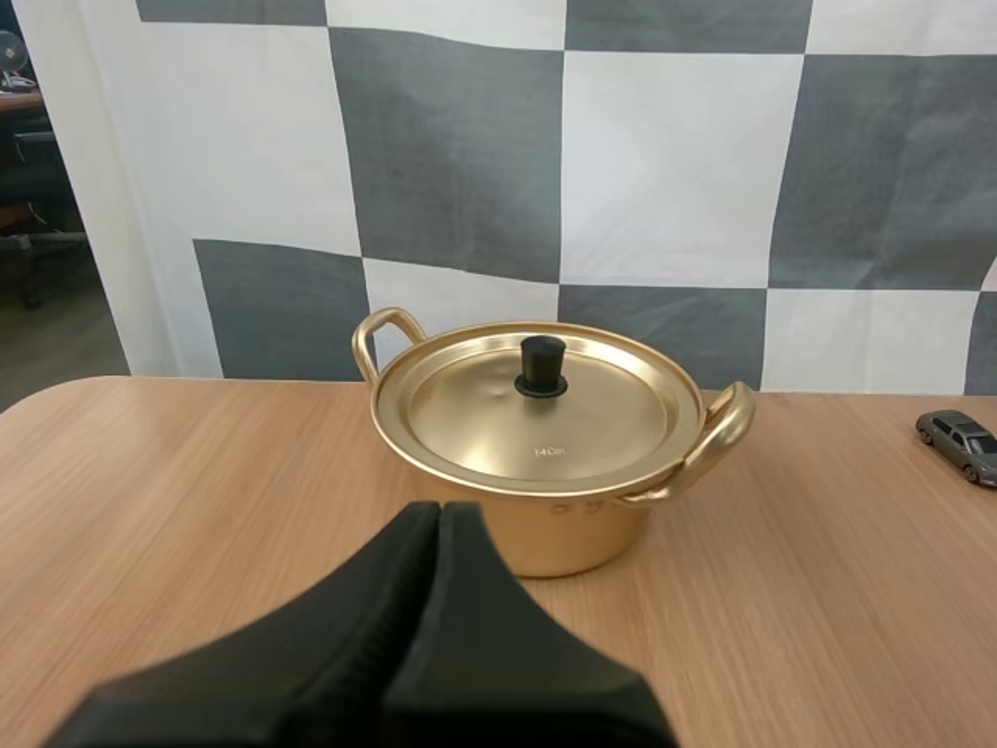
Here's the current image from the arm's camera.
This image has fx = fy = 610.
Suppose the car gets nudged to the right in the picture; would it end up more centred?

no

Which direction, right or left, in the image should the black knob be carried to place it onto the car?

right

